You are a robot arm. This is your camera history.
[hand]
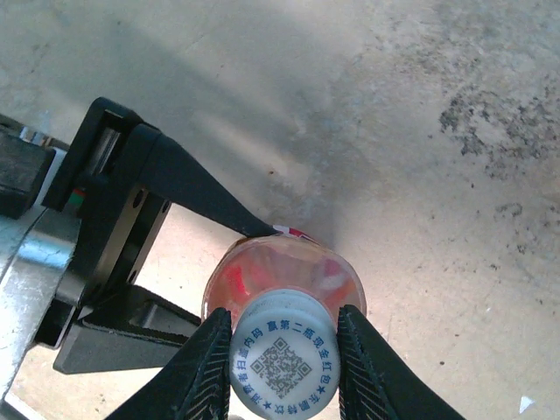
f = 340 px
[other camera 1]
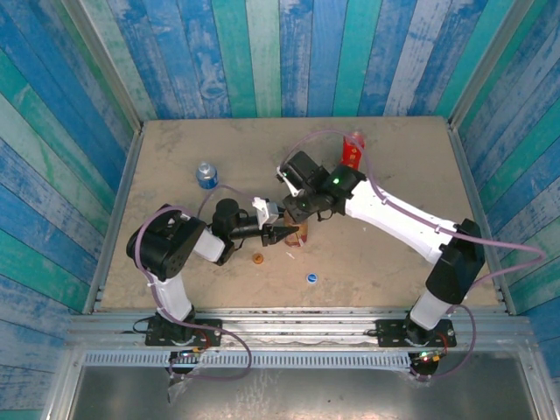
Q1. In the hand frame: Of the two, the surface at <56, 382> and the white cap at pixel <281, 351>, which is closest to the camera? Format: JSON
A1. {"result": "white cap at pixel <281, 351>"}

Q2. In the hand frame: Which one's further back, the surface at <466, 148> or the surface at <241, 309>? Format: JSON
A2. {"result": "surface at <466, 148>"}

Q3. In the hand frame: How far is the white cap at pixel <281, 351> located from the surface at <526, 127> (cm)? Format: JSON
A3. {"result_cm": 29}

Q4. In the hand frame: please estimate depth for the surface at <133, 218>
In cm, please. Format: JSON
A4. {"result_cm": 14}

